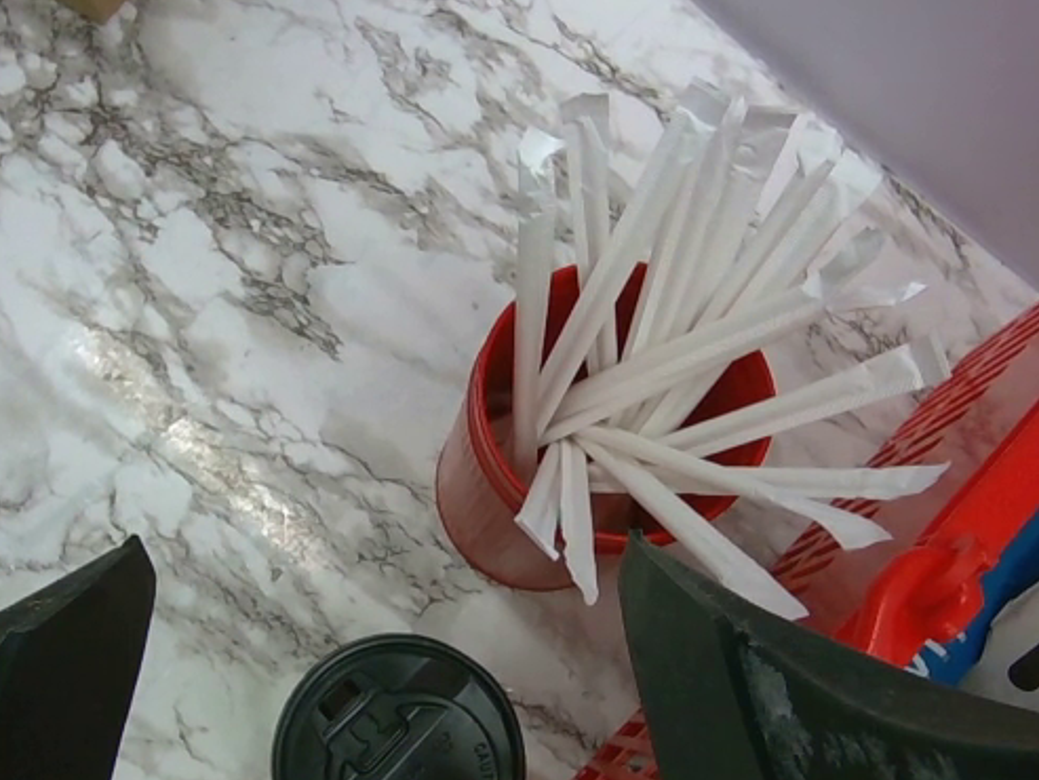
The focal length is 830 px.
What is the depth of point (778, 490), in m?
0.255
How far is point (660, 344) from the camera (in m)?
0.309
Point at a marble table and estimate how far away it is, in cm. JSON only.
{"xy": [55, 369], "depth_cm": 43.2}
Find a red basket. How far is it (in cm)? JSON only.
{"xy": [981, 519], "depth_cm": 19.9}
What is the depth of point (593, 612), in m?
0.421
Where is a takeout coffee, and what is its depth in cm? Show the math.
Pixel: (395, 766)
Edge pixels: (272, 767), (525, 767)
Apparent span = 525 − 272 = 253 px
Physical span ≈ 8.9 cm
Depth = focal length × physical span / apparent span = 830 × 8.9 / 253 = 29.2 cm
